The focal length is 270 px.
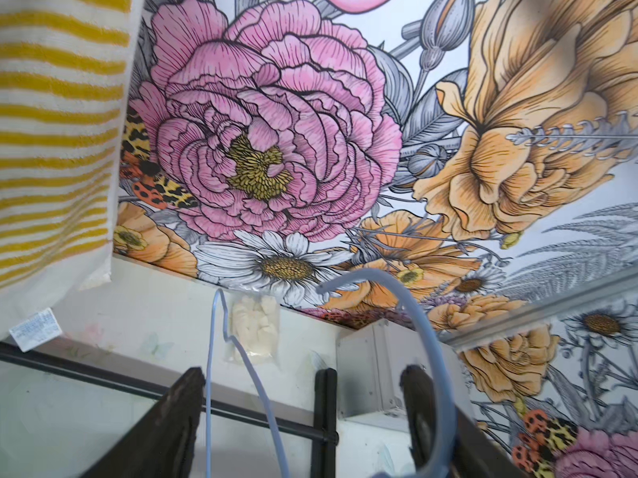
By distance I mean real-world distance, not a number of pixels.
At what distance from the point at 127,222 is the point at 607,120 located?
68.2 centimetres

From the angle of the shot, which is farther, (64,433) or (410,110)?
(64,433)

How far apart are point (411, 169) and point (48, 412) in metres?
0.57

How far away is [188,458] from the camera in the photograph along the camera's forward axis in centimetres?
8.3

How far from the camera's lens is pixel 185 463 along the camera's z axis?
0.269ft

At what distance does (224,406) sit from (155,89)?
43.8 cm

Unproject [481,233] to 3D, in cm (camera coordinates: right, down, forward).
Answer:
(27.8, -1.0, 47.7)

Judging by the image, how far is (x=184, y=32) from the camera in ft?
0.81

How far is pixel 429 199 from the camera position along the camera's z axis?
1.363 ft

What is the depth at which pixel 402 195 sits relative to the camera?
16.07 inches

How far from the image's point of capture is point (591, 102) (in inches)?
12.48

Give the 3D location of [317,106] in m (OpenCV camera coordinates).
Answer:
(-0.002, -0.144, 0.305)

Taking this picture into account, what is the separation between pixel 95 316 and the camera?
0.41 meters

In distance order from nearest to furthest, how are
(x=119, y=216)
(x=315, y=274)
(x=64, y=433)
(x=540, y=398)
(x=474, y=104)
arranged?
(x=474, y=104)
(x=64, y=433)
(x=119, y=216)
(x=315, y=274)
(x=540, y=398)

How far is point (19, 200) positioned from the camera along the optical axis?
0.16 meters

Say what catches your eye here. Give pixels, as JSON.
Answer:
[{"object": "loose blue hanger", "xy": [383, 282]}]

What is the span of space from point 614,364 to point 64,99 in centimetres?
88.4

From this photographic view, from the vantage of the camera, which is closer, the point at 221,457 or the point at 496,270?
the point at 221,457
